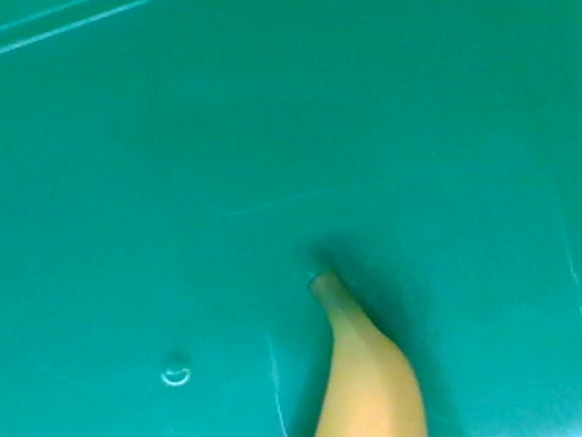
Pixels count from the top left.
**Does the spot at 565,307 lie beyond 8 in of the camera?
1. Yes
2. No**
1

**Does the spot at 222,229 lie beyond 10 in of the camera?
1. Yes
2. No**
1

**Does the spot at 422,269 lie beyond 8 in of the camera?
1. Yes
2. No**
1

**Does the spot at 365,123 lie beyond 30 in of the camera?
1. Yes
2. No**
2

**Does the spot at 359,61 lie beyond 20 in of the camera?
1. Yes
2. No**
2

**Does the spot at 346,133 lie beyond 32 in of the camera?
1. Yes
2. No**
2

